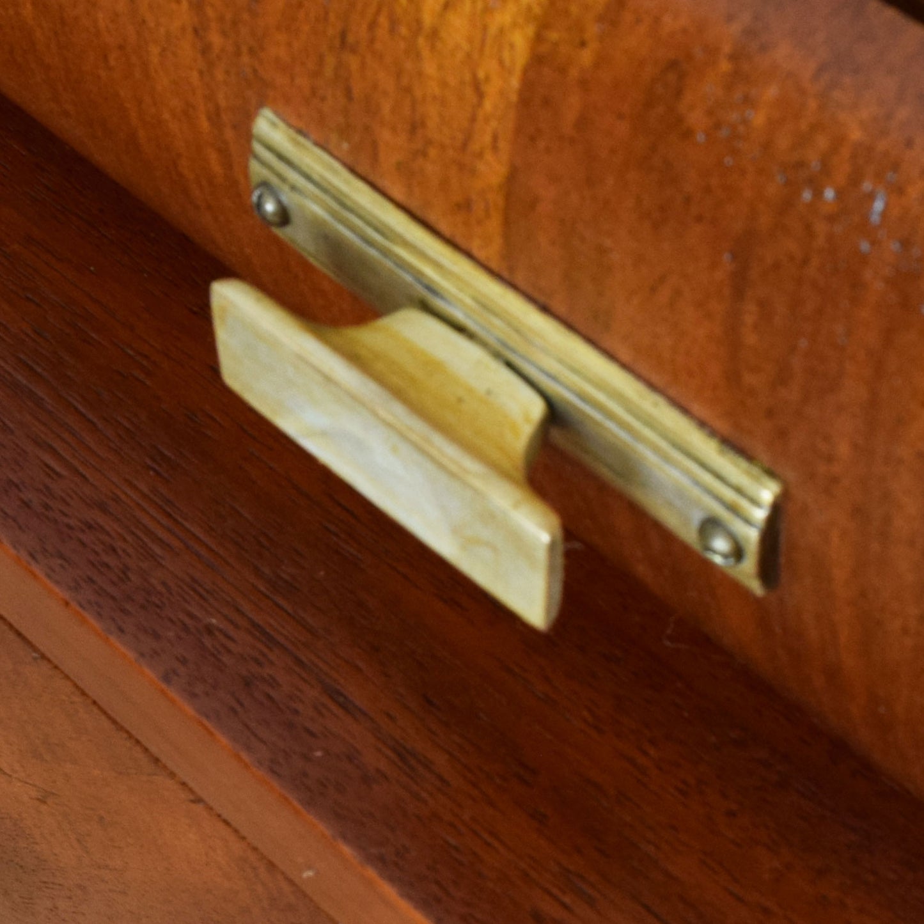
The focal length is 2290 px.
**how far past the spot at (715, 75) is the metal mounting plate at pixel (531, 349), depth-wise
Roughly is fine. Spell it out.**
Four centimetres.

**Say the depth of the brass drawer handle at pixel (476, 382). Roughly is fine. Spell it out.**
Twenty-nine centimetres.

**Find the distance between the handle pull and the camera. Roughly is fine. Spell it out.**
Twenty-seven centimetres.

**Depth reading at the spot at (498, 42)? Roughly is fine. Spell it out.**
Twenty-six centimetres.

**Report the point-to-point distance between the brass drawer handle at pixel (476, 382) and the metal mounting plate at pixel (531, 349). Roughly is fine. Spell it out.**
One centimetre.

